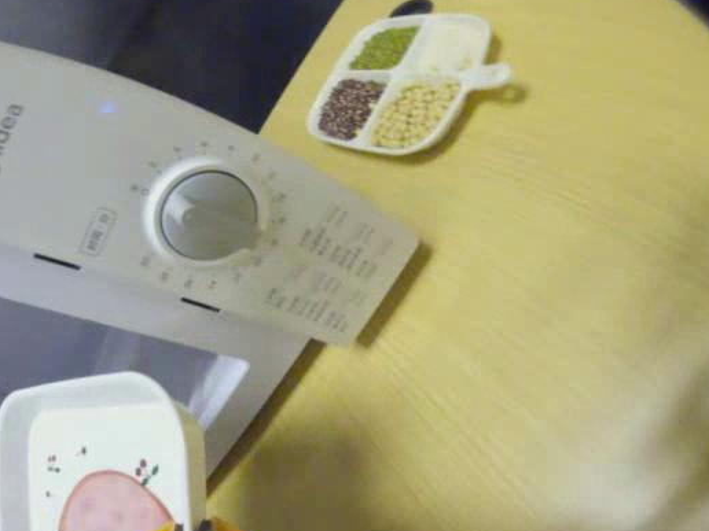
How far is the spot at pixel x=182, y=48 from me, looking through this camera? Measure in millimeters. 662 millimeters
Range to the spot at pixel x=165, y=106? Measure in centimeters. 18.2 centimeters
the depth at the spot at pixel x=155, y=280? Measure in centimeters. 21.2 centimeters
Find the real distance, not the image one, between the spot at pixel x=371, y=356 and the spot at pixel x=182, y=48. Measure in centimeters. 68.2 centimeters
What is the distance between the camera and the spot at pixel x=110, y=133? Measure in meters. 0.171 meters
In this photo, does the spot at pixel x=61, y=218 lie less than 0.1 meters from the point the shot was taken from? Nope
